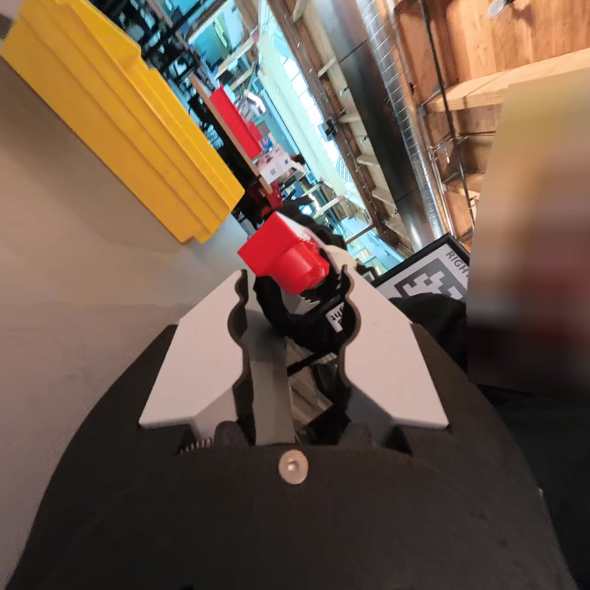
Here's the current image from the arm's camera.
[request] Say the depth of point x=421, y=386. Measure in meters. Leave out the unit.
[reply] 0.069
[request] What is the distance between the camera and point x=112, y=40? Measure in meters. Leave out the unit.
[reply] 0.365
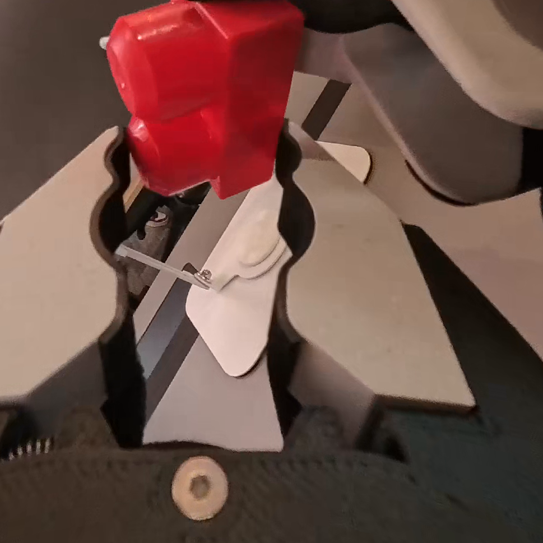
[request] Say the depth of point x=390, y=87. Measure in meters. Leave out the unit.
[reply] 0.103
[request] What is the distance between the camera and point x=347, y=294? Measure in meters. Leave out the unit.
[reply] 0.082
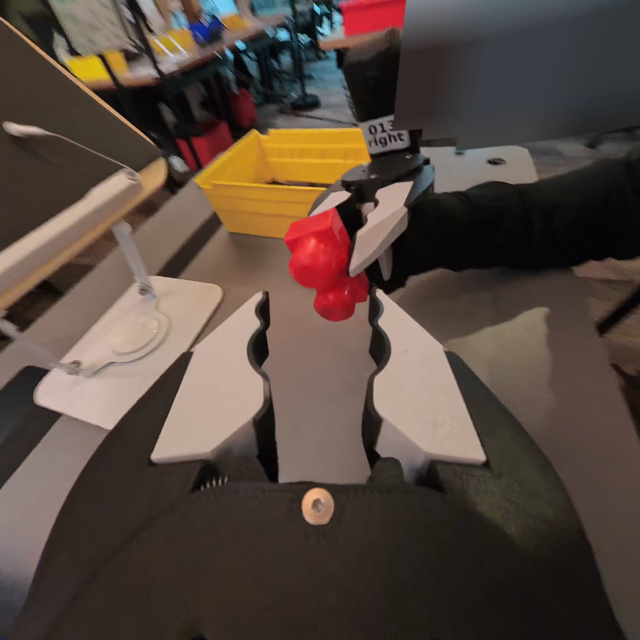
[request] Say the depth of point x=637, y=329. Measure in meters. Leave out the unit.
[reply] 1.042
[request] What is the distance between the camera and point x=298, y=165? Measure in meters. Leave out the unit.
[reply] 0.555
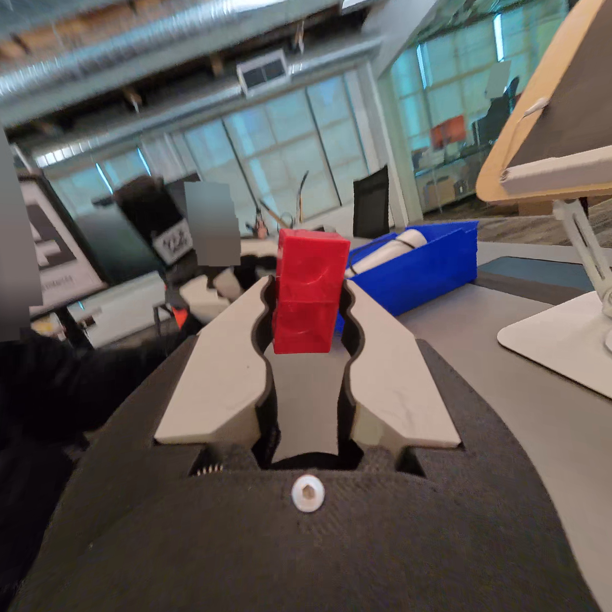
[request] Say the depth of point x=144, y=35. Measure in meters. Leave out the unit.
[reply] 2.455
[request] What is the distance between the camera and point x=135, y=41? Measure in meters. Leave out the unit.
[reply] 2.460
